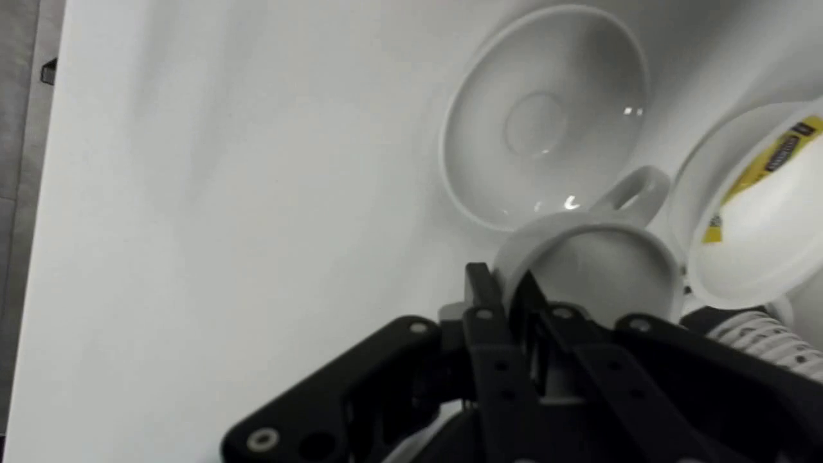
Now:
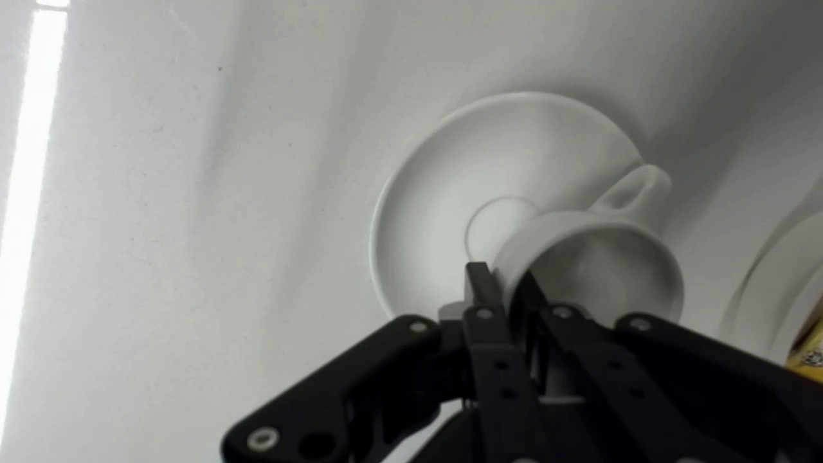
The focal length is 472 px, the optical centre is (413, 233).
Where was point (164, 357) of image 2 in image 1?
[245, 222]
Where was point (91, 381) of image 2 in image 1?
[180, 242]
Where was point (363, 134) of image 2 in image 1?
[432, 32]
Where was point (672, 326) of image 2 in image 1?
on the gripper
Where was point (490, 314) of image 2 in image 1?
on the gripper
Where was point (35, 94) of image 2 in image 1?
out of view
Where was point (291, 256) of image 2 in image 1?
[360, 136]
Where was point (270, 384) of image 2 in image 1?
[330, 244]
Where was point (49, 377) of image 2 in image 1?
[142, 240]
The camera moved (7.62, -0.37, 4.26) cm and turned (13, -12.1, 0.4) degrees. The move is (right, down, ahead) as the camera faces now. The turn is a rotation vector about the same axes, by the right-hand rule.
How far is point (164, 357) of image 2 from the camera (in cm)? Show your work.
In image 1: (245, 222)
Lens distortion: small
Without the rotation = (245, 222) rotated by (-13, 12.1, -0.4) degrees = (349, 329)
Parallax in x = 349 - 164 = 185 px
Pixels from centre = 349 - 413 = -64 px
Depth = (focal length × move right - pixels from centre × move ahead) / parallax = (472 × 7.62 - (-64) × 4.26) / 185 = (3596.64 - (-272.64)) / 185 = 3869.28 / 185 = 20.9 cm
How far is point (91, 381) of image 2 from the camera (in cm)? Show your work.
In image 1: (180, 242)
Lens distortion: small
Without the rotation = (180, 242) rotated by (-13, 12.1, -0.4) degrees = (290, 348)
Parallax in x = 290 - 91 = 199 px
Pixels from centre = 290 - 413 = -123 px
Depth = (focal length × move right - pixels from centre × move ahead) / parallax = (472 × 7.62 - (-123) × 4.26) / 199 = (3596.64 - (-523.98)) / 199 = 4120.62 / 199 = 20.7 cm
